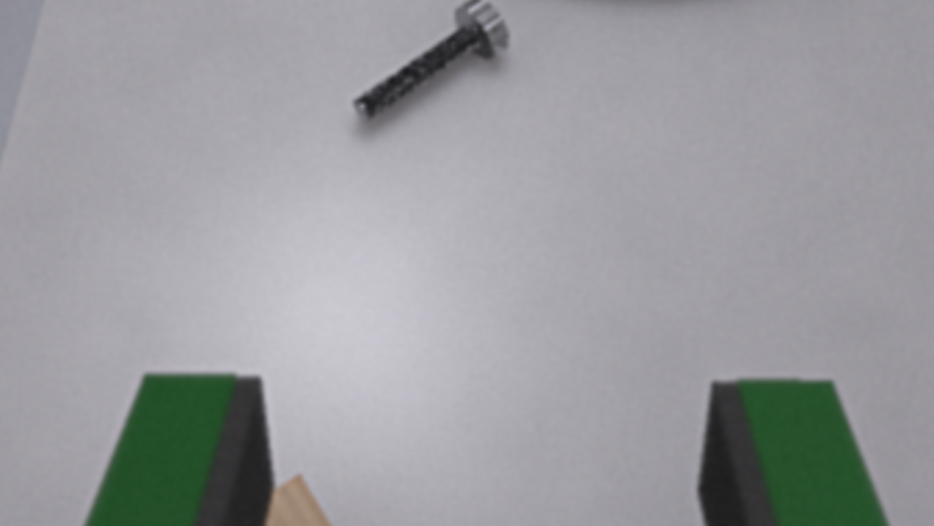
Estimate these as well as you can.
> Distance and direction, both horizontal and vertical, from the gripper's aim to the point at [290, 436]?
Left: 39 mm, then down: 99 mm
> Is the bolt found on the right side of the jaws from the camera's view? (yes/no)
No
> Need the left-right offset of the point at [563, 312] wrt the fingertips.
Right: 18 mm
